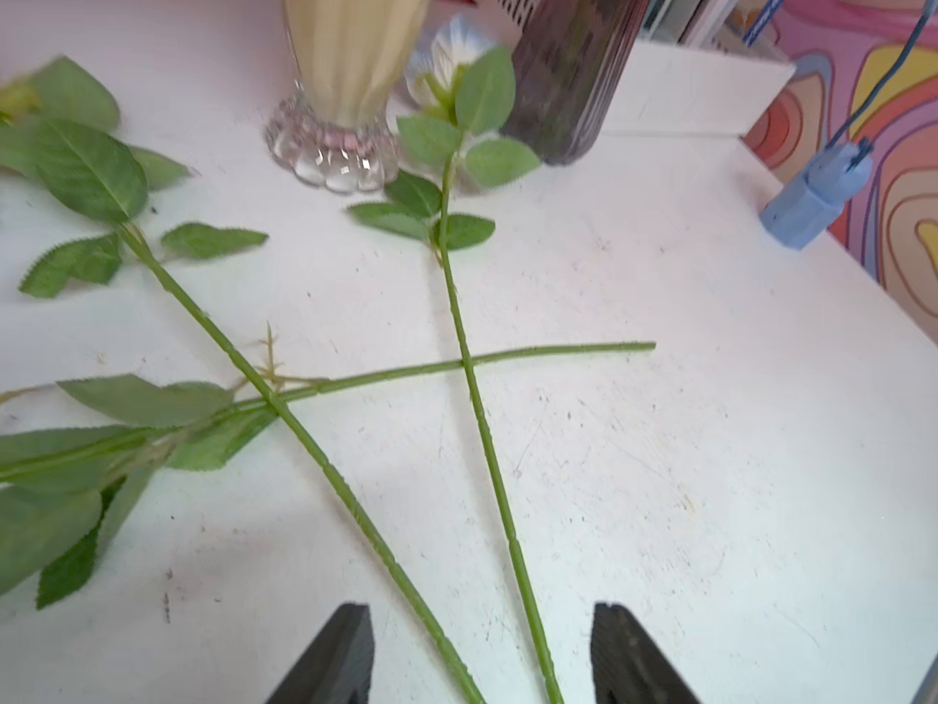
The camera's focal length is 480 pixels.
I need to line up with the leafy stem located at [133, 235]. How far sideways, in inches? 6.9 inches to the left, roughly.
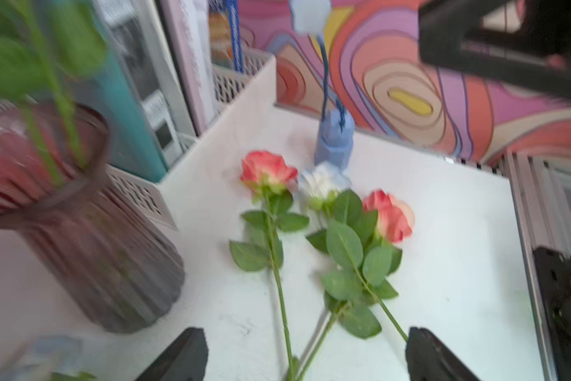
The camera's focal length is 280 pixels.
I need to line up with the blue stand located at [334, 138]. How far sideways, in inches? 1.9 inches to the right, roughly.
